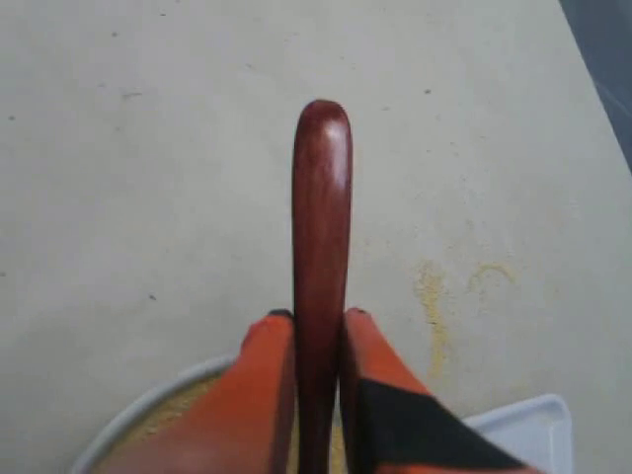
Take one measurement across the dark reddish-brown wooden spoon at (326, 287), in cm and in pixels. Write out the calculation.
Real size ≈ 1.1 cm
Edges: (294, 287), (345, 287)
Size in pixels = 345 - 294 = 51 px
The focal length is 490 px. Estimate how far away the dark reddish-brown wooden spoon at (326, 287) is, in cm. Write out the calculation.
Distance = focal length * real size / size in pixels = 490 * 1.1 / 51 = 10.6 cm
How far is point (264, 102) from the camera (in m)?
0.244
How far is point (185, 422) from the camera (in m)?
0.071
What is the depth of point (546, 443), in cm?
38.0
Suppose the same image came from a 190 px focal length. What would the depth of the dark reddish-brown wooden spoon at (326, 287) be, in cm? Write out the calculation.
Distance = focal length * real size / size in pixels = 190 * 1.1 / 51 = 4.1 cm
